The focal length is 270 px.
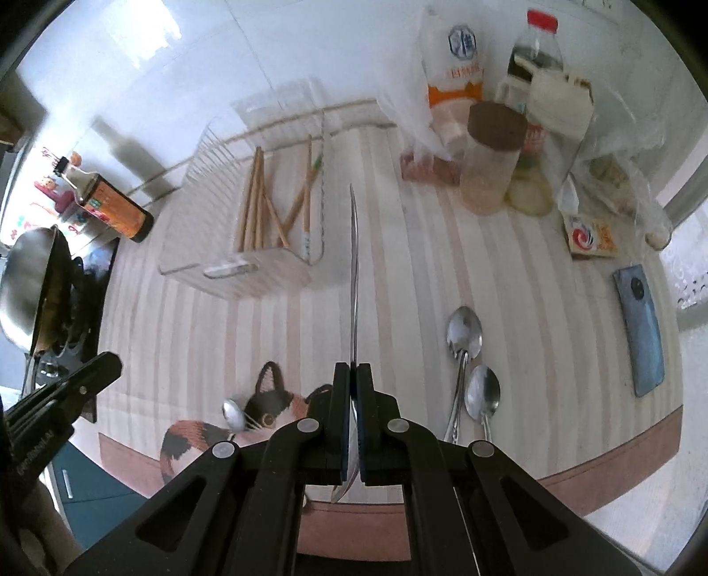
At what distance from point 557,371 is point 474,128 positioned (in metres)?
0.24

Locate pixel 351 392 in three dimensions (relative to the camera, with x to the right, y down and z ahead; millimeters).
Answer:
(-1, 36, 105)

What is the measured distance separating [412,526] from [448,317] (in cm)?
22.5

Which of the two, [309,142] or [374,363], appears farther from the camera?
[309,142]

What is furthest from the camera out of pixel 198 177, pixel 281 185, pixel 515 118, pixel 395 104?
pixel 281 185

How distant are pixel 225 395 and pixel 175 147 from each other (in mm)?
400

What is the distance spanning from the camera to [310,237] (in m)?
0.31

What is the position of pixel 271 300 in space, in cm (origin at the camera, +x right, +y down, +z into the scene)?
(-9.1, -0.2, 29.7)

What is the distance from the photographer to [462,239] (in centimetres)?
27.2

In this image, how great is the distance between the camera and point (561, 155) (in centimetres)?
19.4

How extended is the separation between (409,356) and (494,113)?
24.1 cm

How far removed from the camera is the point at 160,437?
27.5 centimetres

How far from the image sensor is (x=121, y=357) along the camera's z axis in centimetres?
32.9

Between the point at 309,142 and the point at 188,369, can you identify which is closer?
the point at 188,369

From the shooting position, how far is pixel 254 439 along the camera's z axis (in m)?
0.25

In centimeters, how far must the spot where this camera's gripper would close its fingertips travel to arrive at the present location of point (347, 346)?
13.6

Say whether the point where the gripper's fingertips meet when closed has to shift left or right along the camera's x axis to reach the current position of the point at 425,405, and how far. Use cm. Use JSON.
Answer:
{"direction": "right", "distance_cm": 6.6}

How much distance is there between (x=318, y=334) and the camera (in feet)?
0.90

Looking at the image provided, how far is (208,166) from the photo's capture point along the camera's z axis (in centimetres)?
29.6

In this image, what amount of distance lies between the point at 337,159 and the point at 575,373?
1.281 feet

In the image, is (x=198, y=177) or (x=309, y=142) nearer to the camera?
(x=198, y=177)

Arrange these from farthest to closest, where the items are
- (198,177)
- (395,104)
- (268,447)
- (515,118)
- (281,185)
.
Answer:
(281,185)
(198,177)
(395,104)
(515,118)
(268,447)

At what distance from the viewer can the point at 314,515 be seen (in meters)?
0.22

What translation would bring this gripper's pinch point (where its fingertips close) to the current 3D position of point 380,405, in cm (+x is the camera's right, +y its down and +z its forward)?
(0.8, 0.0, -3.9)

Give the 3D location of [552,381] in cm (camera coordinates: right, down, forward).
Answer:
(19.8, 8.0, 21.1)

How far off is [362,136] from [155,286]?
38.7 cm

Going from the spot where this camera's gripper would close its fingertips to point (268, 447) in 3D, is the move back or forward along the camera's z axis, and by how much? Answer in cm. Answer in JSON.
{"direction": "back", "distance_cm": 6.3}
